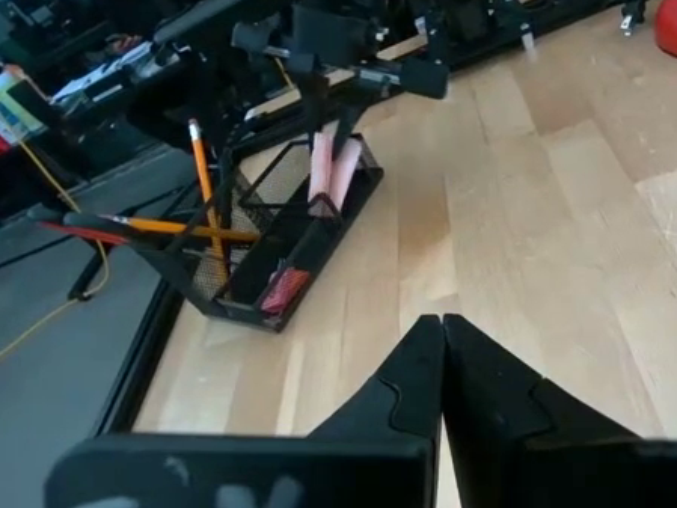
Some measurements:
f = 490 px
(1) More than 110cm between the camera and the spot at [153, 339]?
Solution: Nope
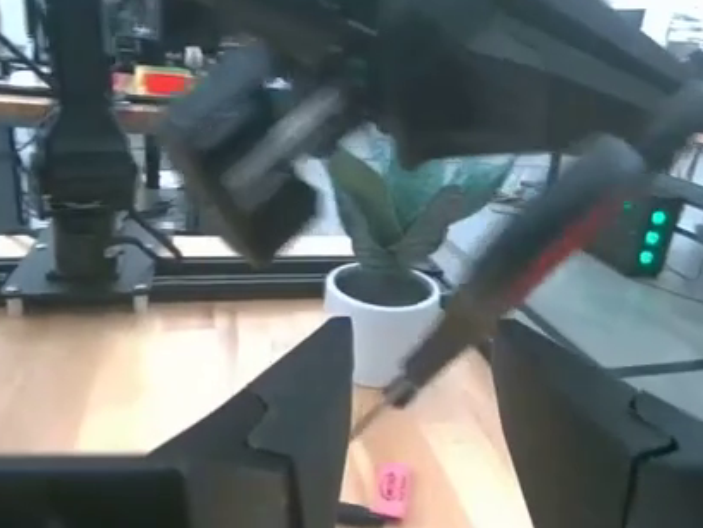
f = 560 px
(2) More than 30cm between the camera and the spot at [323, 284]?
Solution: Yep
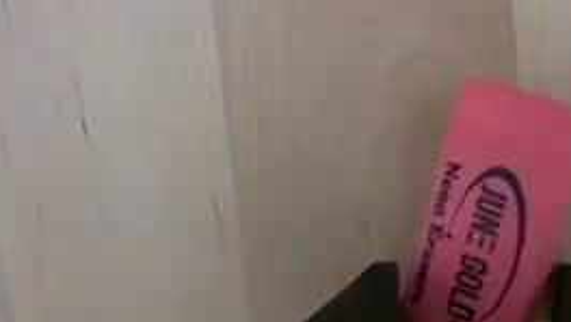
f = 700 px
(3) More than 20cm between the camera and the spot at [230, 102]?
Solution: Nope
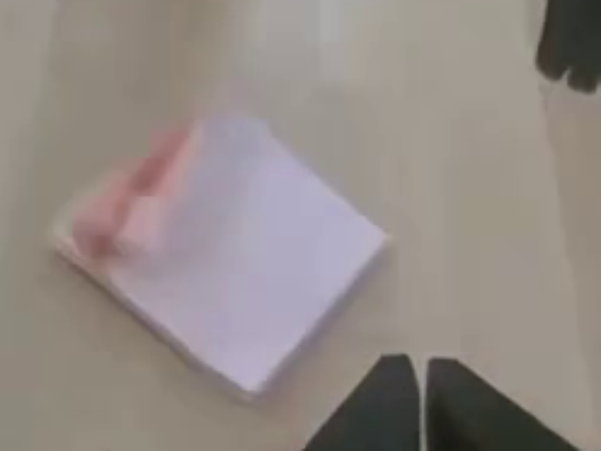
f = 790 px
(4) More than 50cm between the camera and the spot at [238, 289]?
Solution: Nope
